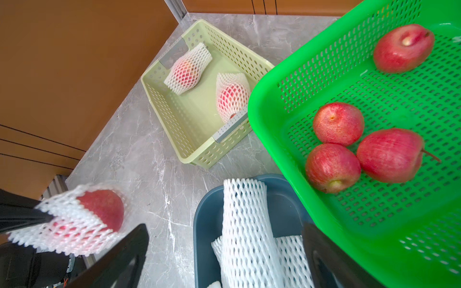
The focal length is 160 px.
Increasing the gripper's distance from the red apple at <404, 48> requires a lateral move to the left.
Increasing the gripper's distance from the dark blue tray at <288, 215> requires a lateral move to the left.
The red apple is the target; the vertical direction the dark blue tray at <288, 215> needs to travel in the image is up.
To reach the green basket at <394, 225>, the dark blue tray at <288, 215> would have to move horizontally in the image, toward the right.
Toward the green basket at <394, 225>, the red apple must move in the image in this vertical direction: down.
